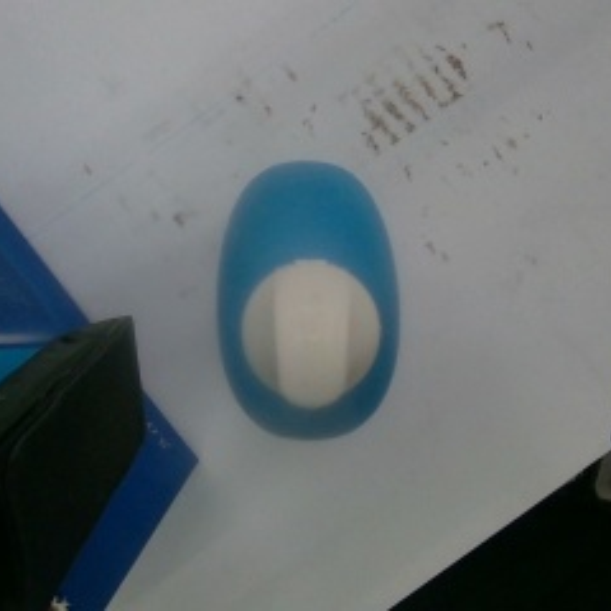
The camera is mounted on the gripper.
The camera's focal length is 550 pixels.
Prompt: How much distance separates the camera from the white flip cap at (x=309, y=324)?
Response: Estimated at 12cm.

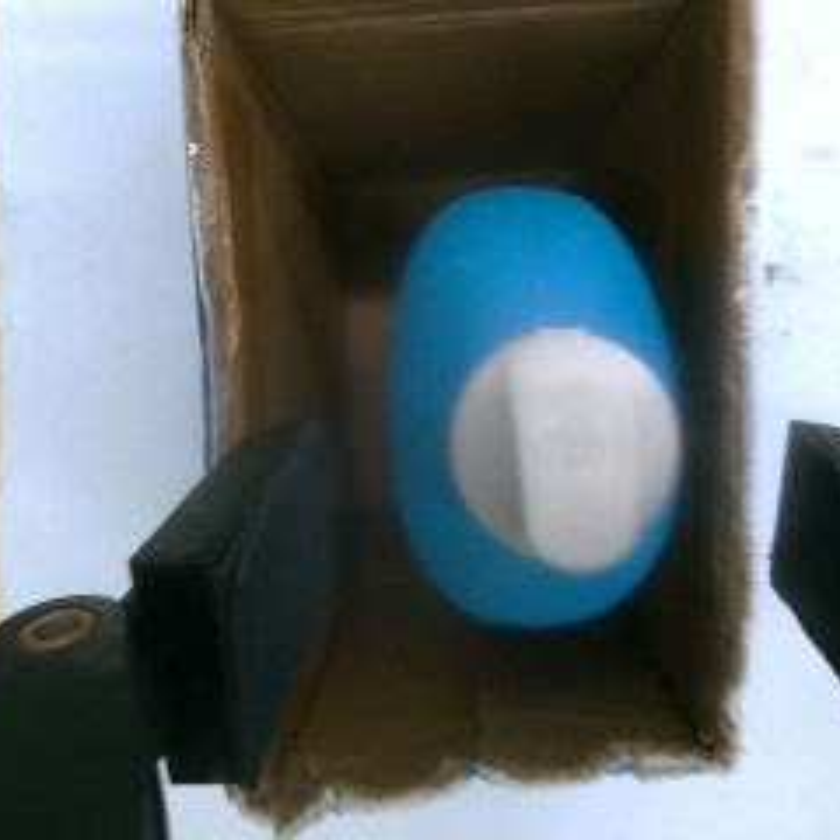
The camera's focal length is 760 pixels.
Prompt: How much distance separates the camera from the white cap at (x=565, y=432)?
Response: Estimated at 12cm.

